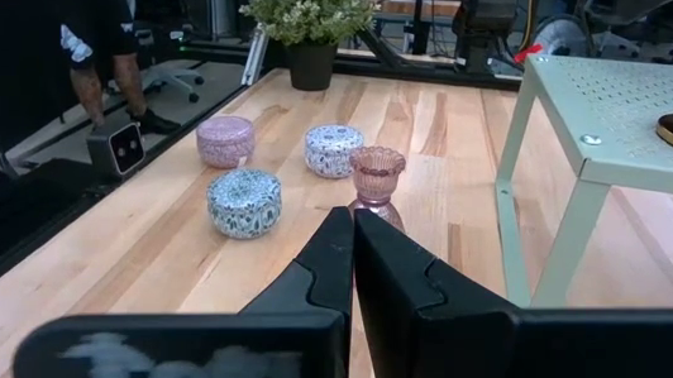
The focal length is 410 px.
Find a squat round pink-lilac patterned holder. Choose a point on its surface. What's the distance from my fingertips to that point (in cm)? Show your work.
Where the fingertips would meet: at (361, 233), depth ≈ 10.9 cm
Squat round pink-lilac patterned holder: at (225, 134), depth ≈ 43.4 cm
Forward = object depth - fingertip depth = 43.4 - 10.9 = 32.5 cm
Right of the fingertips ≈ -11.1 cm
Down from the fingertips ≈ -4.9 cm
Distance = sqrt(forward^2 + right^2 + down^2) = sqrt(32.5^2 + (-11.1)^2 + (-4.9)^2) = 34.7 cm
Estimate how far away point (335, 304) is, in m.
0.061
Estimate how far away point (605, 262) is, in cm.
33.1
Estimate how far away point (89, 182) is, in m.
0.414
